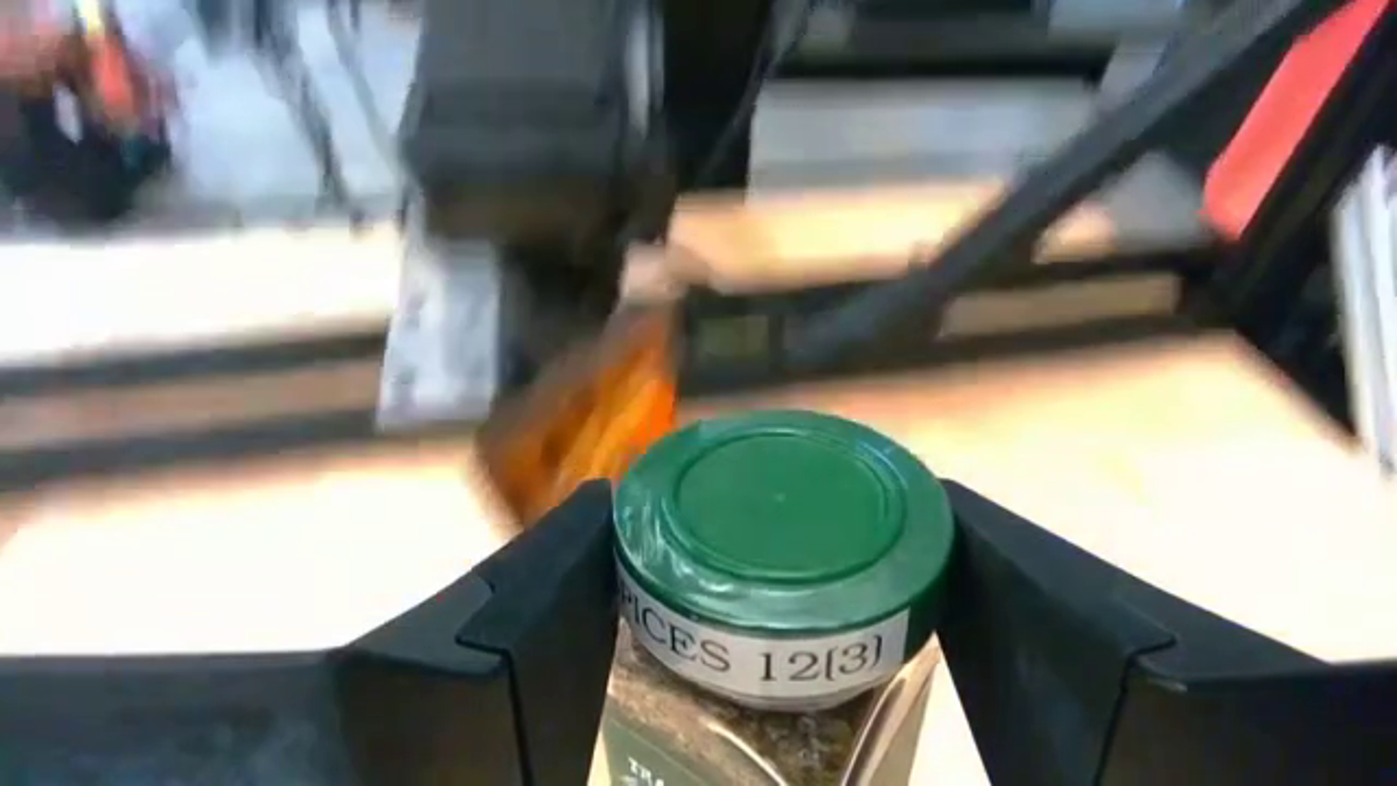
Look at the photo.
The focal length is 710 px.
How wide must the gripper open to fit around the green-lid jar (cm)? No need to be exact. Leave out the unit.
4

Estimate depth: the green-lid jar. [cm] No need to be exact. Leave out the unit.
8

